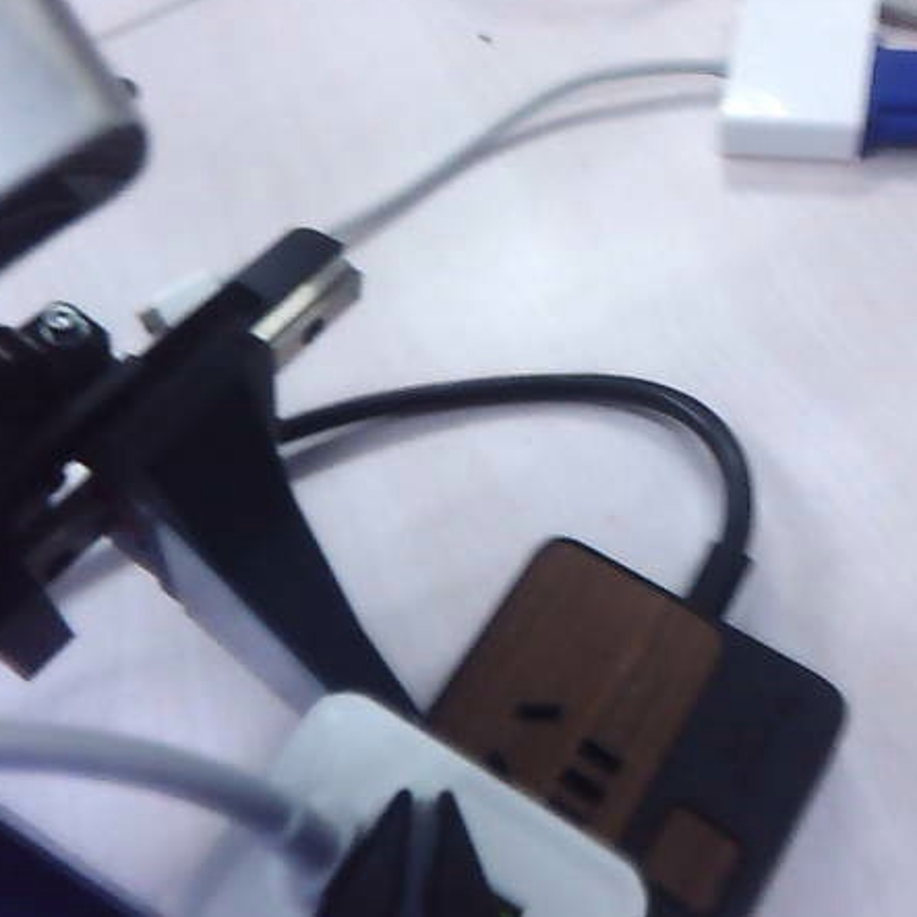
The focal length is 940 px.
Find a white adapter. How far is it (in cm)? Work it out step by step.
Position in the image: (795, 102)
Edges: (729, 63), (869, 75)
Apparent size = √((869 - 729)² + (75 - 63)²) = 141 px
True size ≈ 4.0 cm
Depth = focal length · true size / apparent size = 940 · 4.0 / 141 = 26.7 cm
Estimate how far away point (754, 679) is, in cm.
18.9
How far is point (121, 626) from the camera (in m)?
0.257
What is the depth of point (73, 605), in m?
0.263
